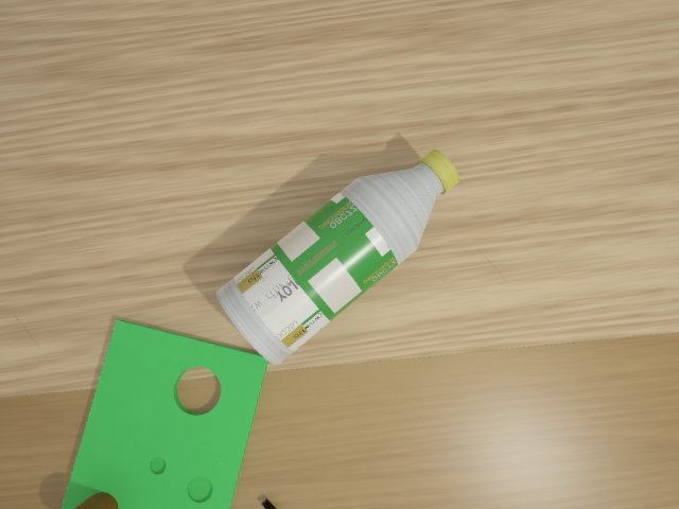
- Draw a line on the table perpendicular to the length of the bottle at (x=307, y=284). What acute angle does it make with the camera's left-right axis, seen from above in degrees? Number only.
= 51
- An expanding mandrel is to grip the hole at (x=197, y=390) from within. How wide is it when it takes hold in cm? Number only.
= 3
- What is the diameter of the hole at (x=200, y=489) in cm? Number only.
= 2
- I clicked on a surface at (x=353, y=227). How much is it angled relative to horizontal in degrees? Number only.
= 7
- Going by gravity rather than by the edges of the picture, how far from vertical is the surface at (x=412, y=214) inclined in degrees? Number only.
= 50
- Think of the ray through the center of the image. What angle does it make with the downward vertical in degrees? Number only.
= 7
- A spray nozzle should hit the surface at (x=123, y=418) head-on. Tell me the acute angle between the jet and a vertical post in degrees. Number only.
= 0
